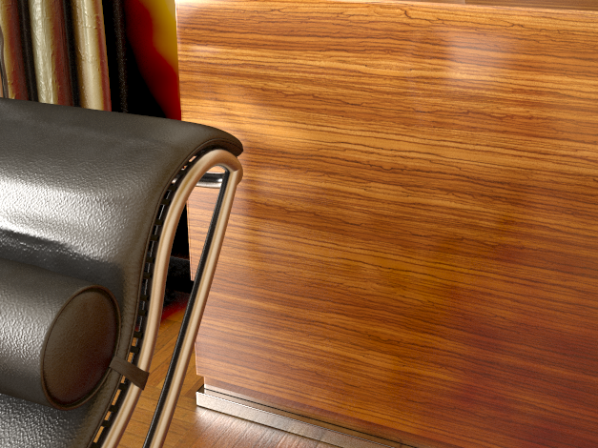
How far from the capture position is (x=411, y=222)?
1472mm

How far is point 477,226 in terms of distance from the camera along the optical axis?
1.42m

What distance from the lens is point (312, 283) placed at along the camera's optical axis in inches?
63.3

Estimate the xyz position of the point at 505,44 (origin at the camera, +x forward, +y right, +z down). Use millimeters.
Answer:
(1284, 321, -277)

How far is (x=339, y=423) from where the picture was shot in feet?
5.73

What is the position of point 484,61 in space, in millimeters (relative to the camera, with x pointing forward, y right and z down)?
(1308, 292, -255)

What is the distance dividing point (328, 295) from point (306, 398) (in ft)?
0.80

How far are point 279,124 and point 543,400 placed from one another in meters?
0.66

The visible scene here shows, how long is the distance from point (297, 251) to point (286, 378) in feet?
0.93

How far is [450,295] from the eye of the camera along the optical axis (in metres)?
1.49

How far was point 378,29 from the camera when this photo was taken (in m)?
1.36

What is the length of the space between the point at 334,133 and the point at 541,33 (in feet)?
1.30

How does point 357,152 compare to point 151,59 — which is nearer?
point 357,152

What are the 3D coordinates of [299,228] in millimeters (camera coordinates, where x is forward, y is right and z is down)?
(1574, 2, 7)

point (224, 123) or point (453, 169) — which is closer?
point (453, 169)

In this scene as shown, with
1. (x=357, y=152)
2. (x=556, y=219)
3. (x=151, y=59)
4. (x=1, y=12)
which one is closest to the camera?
(x=556, y=219)

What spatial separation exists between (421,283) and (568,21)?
1.72 ft

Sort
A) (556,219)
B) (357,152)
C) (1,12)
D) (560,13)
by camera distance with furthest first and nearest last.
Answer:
1. (1,12)
2. (357,152)
3. (556,219)
4. (560,13)

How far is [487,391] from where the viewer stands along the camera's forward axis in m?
1.54

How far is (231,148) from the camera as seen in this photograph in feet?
3.65

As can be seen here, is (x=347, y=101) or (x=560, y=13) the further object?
(x=347, y=101)

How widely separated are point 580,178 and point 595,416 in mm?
420

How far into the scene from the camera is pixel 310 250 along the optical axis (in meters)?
1.58
